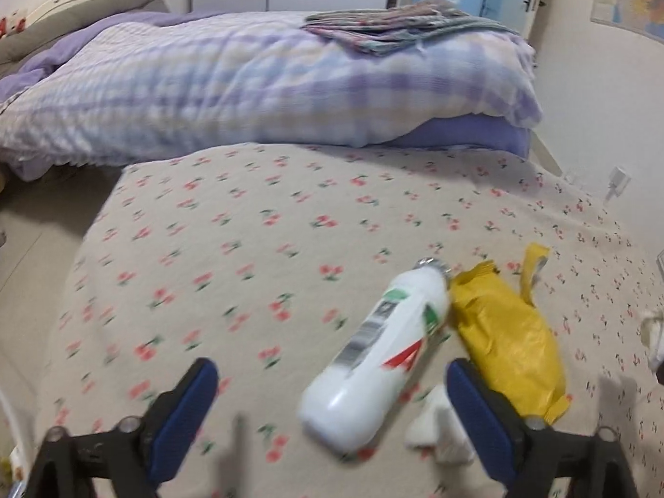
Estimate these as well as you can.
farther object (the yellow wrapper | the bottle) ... the yellow wrapper
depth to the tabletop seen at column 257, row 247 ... 7.9 inches
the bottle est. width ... 1.3 inches
